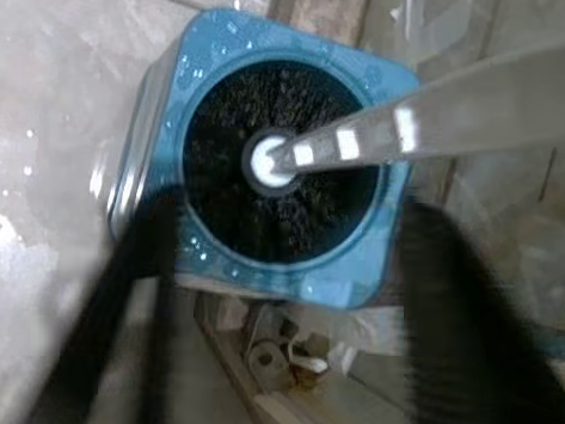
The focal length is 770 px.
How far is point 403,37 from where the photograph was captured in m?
0.38

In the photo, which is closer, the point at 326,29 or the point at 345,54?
the point at 345,54

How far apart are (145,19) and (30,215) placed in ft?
0.44

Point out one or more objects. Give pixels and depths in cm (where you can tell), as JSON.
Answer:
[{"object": "holder", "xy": [177, 79], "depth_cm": 28.3}, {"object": "brush handle", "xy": [523, 112]}]

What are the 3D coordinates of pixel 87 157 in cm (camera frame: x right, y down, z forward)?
(-11.6, -3.3, 45.0)

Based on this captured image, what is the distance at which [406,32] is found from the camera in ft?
1.23

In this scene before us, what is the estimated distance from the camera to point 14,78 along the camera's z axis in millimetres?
436

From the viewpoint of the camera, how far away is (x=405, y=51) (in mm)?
371

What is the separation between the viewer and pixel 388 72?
0.31m

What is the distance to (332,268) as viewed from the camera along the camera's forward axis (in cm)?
30.9

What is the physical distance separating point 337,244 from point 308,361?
0.13 metres

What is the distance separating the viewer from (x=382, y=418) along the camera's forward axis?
325 mm

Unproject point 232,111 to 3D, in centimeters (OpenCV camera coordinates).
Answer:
(-2.0, -3.8, 29.7)

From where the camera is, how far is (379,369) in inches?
12.93

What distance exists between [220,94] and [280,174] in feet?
0.13

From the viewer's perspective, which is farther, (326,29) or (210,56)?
(326,29)

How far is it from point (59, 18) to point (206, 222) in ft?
0.70
